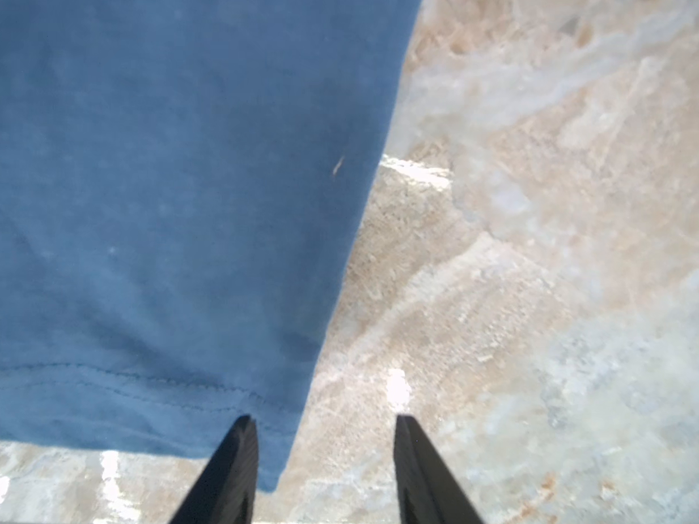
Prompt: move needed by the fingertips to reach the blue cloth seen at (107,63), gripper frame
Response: left 49 mm, up 79 mm and forward 24 mm

